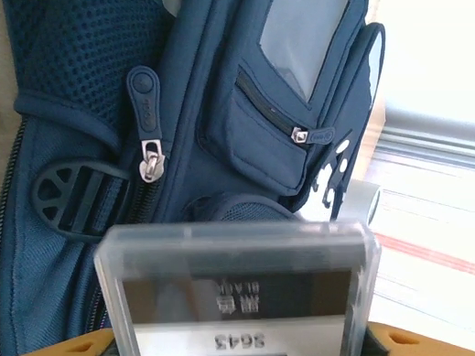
Q: If the zips located at (155, 163) is towed to the left on screen, is it being pulled toward the packet located at (237, 286)?
A: No.
Q: To stop the packet located at (237, 286) from being pushed sideways into the zips located at (155, 163), which side of the packet located at (237, 286) should a stopper go on, left or right, as the camera sees it?
A: Left.
